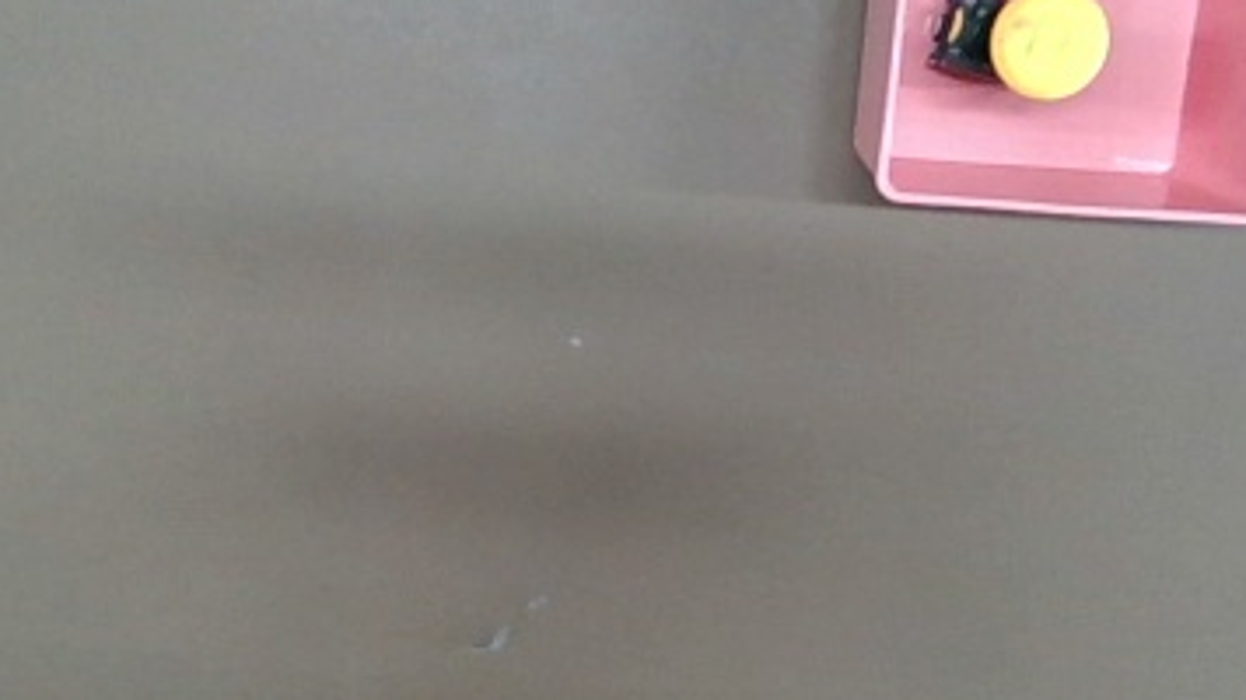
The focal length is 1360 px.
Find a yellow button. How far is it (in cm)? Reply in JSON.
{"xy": [1048, 36], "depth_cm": 44.9}
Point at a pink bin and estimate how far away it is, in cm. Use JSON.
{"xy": [1181, 138], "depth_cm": 53.0}
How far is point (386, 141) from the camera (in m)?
0.541
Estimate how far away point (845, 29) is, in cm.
53.1
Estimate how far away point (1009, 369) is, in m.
0.554
